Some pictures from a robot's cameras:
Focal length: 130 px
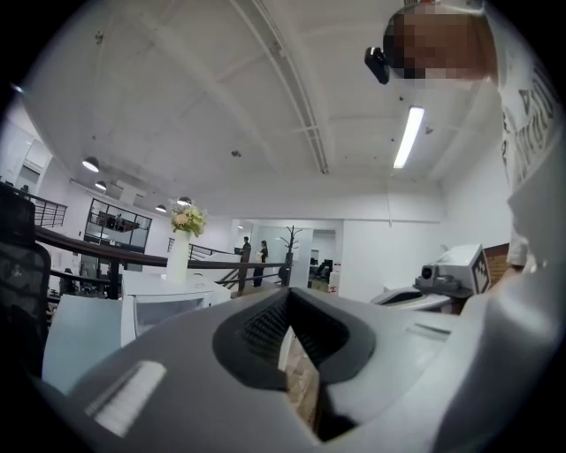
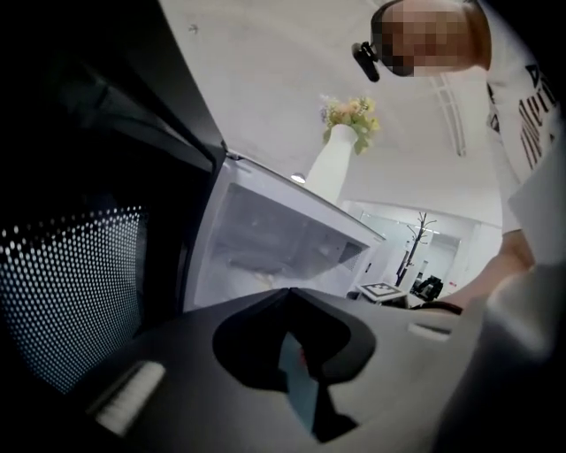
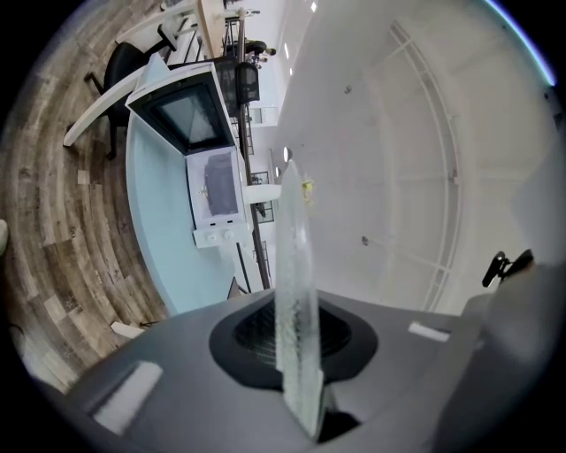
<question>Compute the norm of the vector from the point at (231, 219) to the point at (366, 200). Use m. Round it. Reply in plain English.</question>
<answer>The point at (231, 219) and the point at (366, 200) sit about 3.1 m from each other.</answer>
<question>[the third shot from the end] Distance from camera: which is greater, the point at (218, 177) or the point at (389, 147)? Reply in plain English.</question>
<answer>Out of the point at (218, 177) and the point at (389, 147), the one further from the camera is the point at (218, 177).</answer>
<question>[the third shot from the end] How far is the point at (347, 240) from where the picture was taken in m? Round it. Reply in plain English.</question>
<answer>The picture puts the point at (347, 240) at a depth of 2.8 m.</answer>
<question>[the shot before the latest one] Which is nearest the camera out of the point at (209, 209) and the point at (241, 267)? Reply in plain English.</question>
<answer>Of the point at (241, 267) and the point at (209, 209), the one nearer the lens is the point at (209, 209).</answer>
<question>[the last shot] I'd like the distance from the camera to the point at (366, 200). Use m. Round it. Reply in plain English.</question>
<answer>The depth of the point at (366, 200) is 2.8 m.</answer>
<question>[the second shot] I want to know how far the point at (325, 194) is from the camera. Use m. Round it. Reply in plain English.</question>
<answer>The camera sees the point at (325, 194) at a depth of 0.3 m.</answer>
